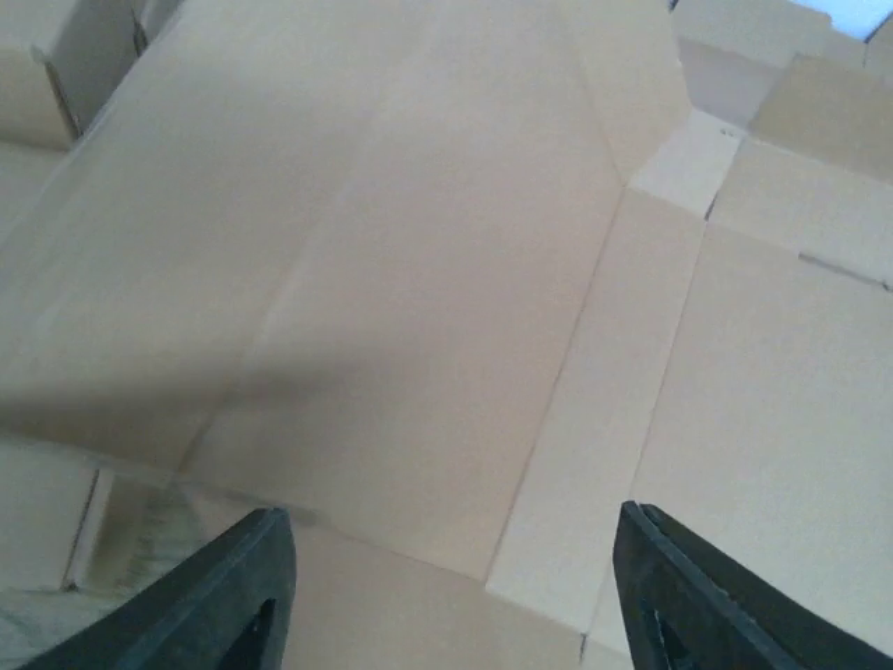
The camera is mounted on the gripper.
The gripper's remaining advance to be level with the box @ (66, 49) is 193 mm.
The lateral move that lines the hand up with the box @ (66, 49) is 168 mm to the left.
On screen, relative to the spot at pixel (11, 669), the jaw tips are higher.
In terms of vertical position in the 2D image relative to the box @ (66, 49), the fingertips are further down.
